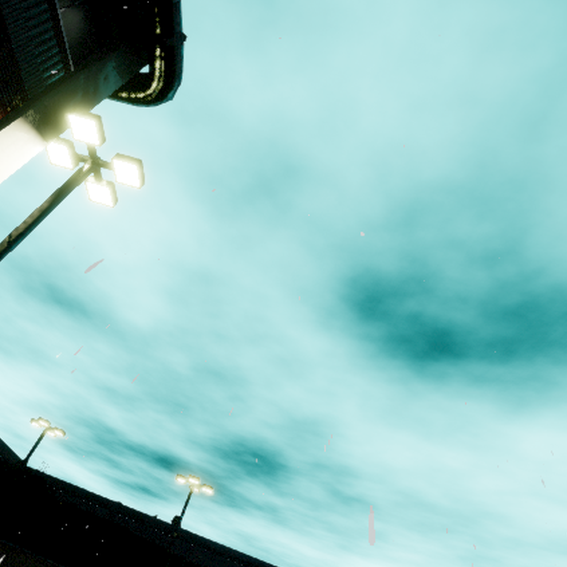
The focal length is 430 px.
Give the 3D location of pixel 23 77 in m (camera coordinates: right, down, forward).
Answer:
(-5.21, -4.14, 8.00)

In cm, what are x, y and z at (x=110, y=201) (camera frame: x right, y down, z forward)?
(-441, -211, 1045)

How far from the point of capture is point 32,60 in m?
8.10

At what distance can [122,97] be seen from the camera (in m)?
12.3

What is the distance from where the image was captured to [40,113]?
848 centimetres

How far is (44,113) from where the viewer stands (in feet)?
28.2

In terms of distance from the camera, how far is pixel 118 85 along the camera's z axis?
1085 centimetres

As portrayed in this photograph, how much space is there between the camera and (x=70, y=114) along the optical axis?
8.75 meters

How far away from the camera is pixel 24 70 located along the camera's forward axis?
26.2 ft

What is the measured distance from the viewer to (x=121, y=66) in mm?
10706

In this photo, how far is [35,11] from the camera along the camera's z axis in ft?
25.5
